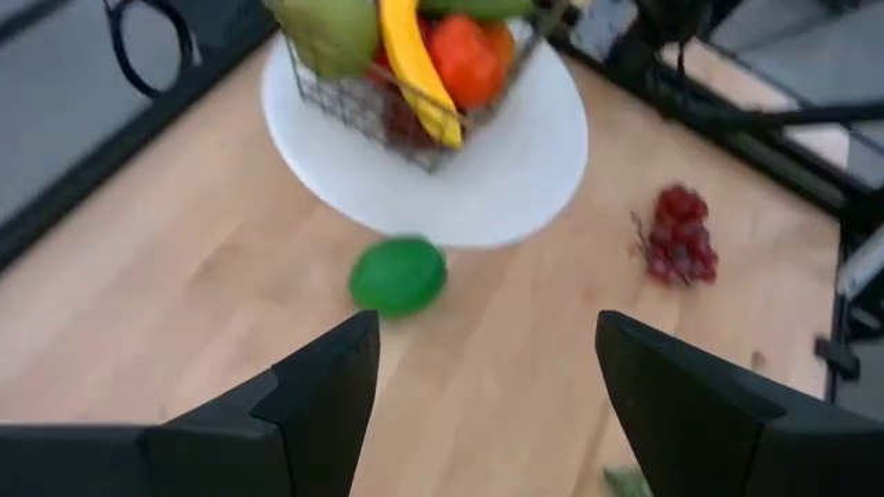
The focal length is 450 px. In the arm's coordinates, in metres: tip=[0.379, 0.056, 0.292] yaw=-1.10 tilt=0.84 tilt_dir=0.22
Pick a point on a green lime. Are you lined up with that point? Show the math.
Green lime: pixel (401, 274)
Spot straight below the gripper: (365, 428)
Offset right in the image ≈ 0.013 m
Offset up in the image ≈ 0.112 m
Image right, in the arm's axes = (cos(yaw), sin(yaw)) = (cos(-1.10), sin(-1.10)) = (0.454, -0.891)
Image up, in the arm's axes = (-sin(yaw), cos(yaw)) = (0.891, 0.454)
Move = offset right × image right + offset up × image up = 0.013 × (0.454, -0.891) + 0.112 × (0.891, 0.454) = (0.106, 0.039) m
Target = tip + move = (0.379, 0.056) + (0.106, 0.039) = (0.485, 0.095) m
Distance to move = √(0.106² + 0.039²) = 0.113 m
Lined up (within 0.02 m)? 0.113 ≥ 0.02, so no
